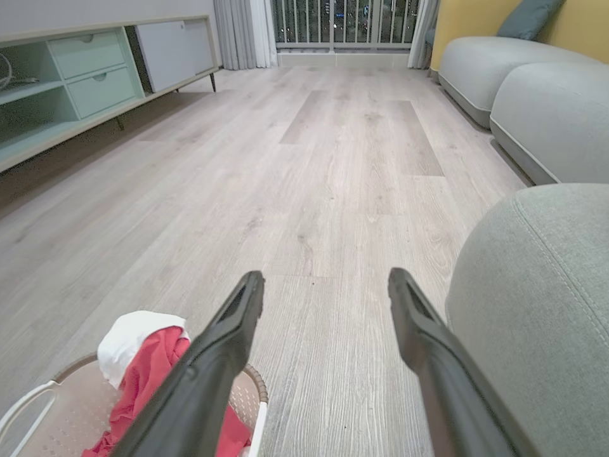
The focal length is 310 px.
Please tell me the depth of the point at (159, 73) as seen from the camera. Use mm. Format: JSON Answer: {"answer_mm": 1856}
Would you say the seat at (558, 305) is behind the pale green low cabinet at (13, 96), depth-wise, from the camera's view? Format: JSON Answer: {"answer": false}
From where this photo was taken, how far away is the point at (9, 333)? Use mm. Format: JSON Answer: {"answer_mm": 715}
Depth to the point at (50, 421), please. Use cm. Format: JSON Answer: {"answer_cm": 42.1}
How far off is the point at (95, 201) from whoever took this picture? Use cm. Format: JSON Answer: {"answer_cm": 120.6}
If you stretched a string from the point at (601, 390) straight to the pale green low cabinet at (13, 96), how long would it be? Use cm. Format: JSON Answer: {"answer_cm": 160.2}
